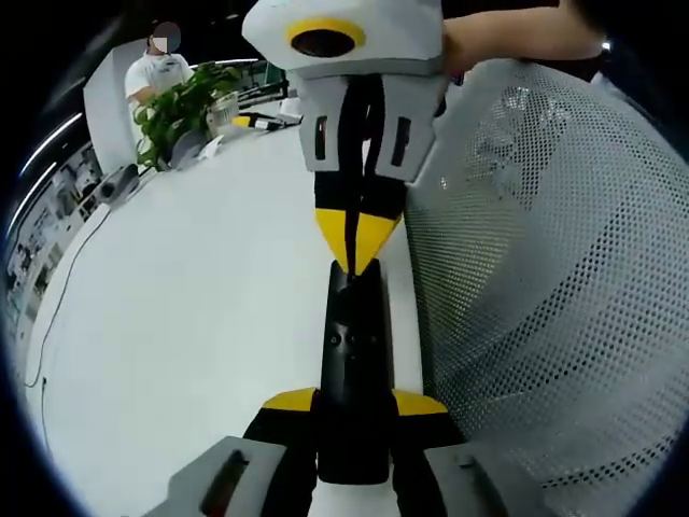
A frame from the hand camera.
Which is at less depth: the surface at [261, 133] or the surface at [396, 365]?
Looks like the surface at [396, 365].
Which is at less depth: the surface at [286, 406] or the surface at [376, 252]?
Looks like the surface at [286, 406].
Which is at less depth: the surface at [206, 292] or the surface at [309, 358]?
Looks like the surface at [309, 358].
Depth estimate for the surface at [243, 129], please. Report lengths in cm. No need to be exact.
The camera is 53 cm from the surface at [243, 129].
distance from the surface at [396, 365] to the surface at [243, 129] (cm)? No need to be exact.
Roughly 75 cm in a straight line.
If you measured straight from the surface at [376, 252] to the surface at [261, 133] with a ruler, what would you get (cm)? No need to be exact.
Roughly 59 cm.
